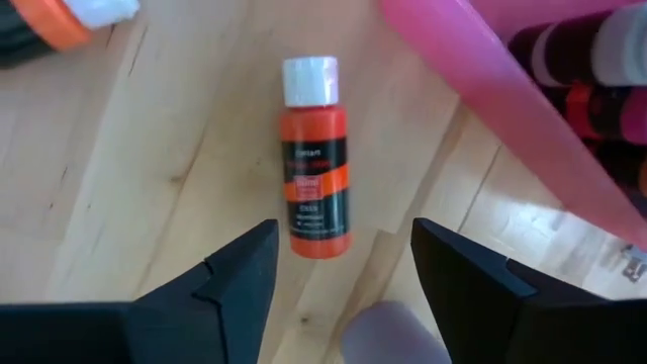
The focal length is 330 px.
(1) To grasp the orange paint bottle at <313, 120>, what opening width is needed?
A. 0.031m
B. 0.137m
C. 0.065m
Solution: A. 0.031m
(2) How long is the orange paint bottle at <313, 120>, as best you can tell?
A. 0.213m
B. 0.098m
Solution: B. 0.098m
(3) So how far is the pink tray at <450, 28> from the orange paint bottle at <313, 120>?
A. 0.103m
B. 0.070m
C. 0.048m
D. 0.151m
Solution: B. 0.070m
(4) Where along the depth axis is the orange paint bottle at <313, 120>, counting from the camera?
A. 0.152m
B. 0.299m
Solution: A. 0.152m
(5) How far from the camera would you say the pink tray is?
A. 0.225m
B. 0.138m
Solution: B. 0.138m
